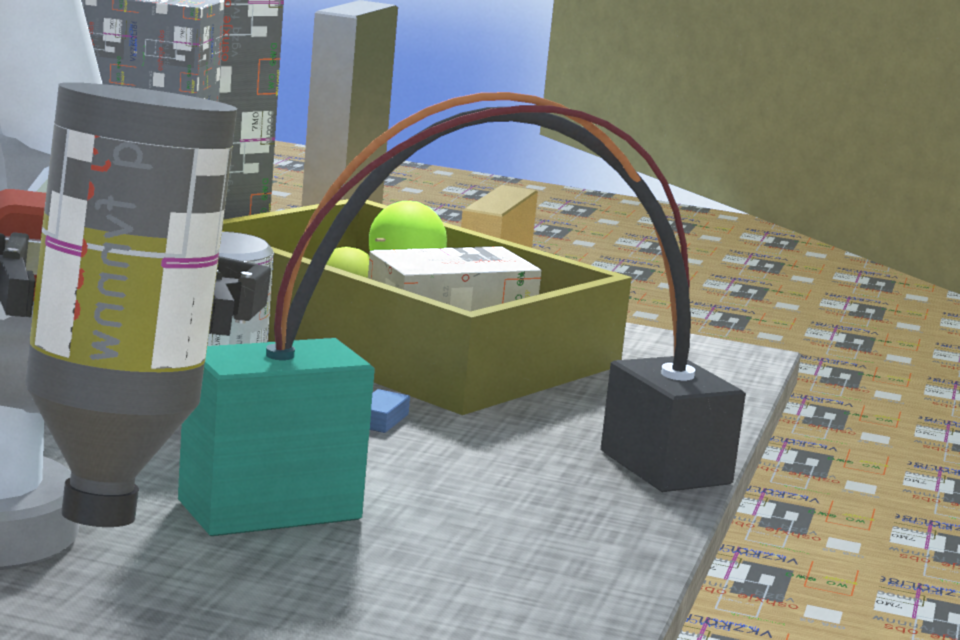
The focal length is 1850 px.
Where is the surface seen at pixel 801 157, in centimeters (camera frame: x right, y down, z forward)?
(99.3, -50.2, 570.9)

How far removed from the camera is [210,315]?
0.746 metres

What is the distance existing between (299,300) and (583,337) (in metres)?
0.376

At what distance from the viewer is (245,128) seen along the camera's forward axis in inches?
61.07

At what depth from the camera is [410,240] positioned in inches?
59.16

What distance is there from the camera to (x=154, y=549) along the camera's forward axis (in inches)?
42.29

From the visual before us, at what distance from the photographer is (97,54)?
51.39 inches

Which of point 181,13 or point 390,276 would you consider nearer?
point 181,13

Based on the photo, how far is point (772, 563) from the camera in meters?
3.240

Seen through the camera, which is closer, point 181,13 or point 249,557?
point 249,557

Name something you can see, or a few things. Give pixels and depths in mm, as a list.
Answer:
- bottle [125, 282]: 707 mm

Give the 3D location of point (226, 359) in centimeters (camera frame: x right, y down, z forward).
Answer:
(-15.1, 2.3, 109.9)

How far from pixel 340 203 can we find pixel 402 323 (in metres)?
0.284

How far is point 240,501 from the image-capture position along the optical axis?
109.9 cm

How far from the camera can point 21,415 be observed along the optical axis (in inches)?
40.50

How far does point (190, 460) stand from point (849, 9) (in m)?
4.658

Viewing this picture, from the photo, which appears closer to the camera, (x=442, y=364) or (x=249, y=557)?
(x=249, y=557)

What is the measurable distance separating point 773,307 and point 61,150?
426.9cm
